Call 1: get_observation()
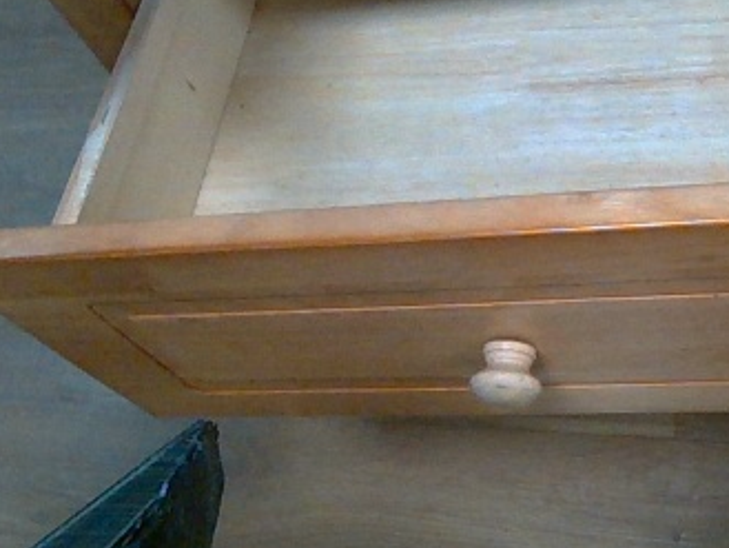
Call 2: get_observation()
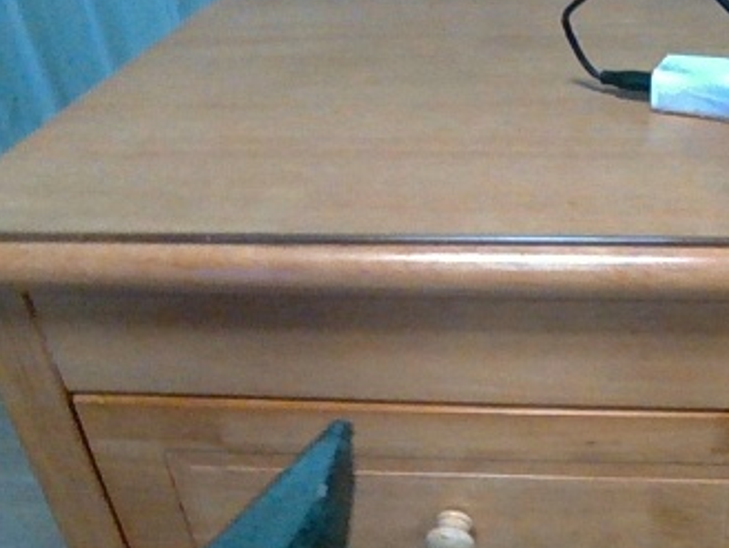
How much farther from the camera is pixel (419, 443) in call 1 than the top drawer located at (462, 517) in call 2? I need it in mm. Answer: 220 millimetres
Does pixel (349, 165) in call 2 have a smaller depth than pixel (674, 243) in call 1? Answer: no
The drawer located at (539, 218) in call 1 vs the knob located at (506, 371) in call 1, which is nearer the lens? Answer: the drawer
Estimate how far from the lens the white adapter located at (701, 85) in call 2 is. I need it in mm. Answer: around 424 millimetres
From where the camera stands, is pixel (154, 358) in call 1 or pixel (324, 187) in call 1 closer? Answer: pixel (154, 358) in call 1
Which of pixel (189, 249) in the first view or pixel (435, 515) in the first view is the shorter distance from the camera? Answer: pixel (189, 249) in the first view
